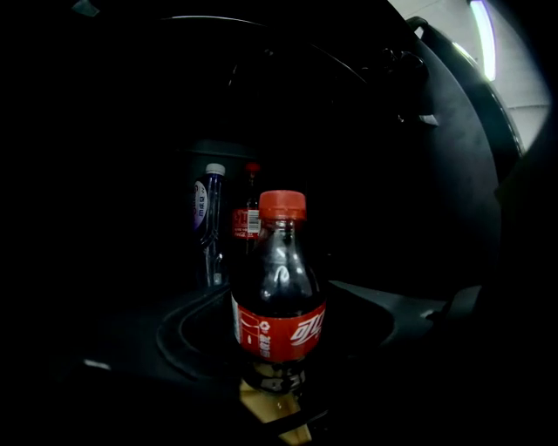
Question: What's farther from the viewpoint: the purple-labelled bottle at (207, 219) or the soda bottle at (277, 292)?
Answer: purple-labelled bottle

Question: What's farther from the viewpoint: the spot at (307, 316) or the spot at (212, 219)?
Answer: spot at (212, 219)

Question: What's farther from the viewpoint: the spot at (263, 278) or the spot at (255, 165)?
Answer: spot at (255, 165)

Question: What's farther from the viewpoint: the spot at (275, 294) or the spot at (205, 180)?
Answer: spot at (205, 180)

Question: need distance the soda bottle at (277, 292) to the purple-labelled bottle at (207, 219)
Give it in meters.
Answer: 0.162

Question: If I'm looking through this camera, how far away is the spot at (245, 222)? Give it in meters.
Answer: 0.194

